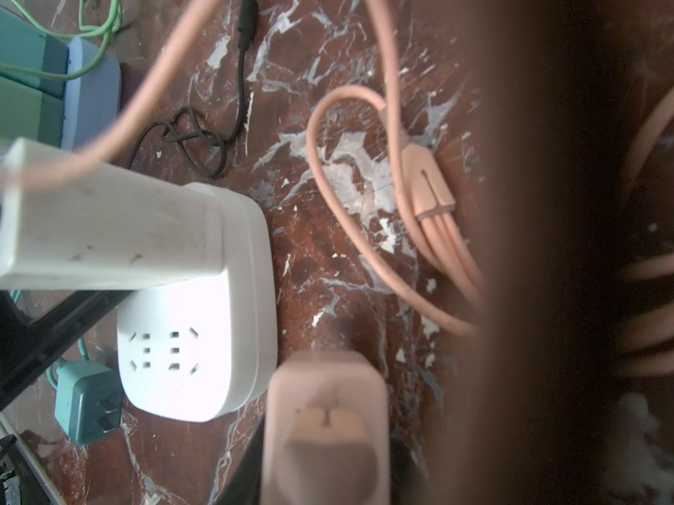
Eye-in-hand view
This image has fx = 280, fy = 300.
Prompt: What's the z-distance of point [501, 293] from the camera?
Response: 0.088 m

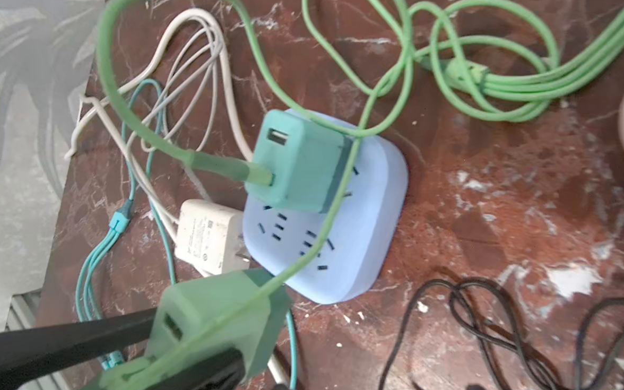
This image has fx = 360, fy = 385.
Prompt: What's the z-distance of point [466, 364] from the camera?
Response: 0.180 m

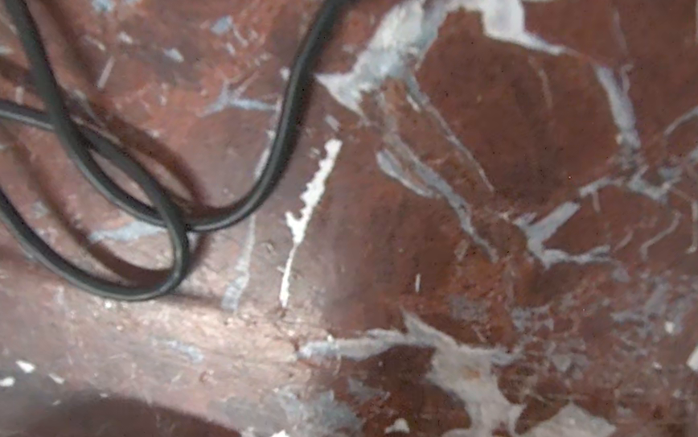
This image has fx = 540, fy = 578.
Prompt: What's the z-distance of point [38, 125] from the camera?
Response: 0.104 m

